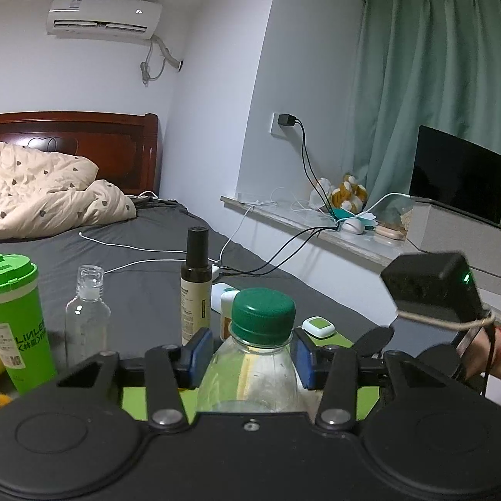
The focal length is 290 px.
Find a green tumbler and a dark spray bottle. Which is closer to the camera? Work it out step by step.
Green tumbler: at (12, 320), depth ≈ 21.5 cm
Dark spray bottle: at (195, 285), depth ≈ 39.3 cm
Depths: 21.5 < 39.3
Closer: green tumbler
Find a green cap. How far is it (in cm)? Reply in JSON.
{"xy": [263, 317], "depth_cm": 12.7}
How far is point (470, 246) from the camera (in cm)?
47.1
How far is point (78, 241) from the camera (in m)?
0.837
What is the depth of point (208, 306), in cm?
41.6
